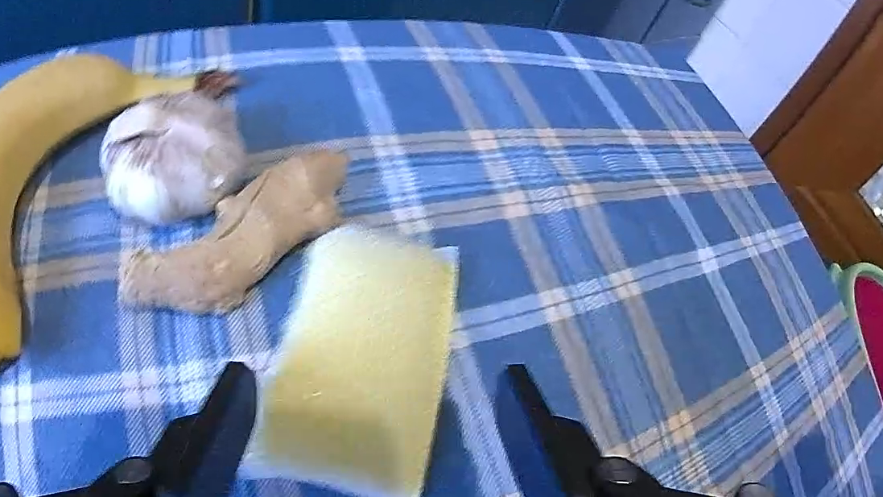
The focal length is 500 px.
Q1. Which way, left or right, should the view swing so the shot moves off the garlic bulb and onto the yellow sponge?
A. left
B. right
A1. B

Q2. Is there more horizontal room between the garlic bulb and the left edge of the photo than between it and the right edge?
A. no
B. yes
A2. A

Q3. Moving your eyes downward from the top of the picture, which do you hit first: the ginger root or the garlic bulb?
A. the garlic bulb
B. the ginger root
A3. A

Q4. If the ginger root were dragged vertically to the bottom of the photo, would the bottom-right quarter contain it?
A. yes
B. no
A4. B

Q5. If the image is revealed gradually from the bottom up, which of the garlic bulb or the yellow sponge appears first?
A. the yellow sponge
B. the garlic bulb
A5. A

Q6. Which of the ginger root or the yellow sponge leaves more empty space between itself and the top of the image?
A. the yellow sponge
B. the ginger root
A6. A

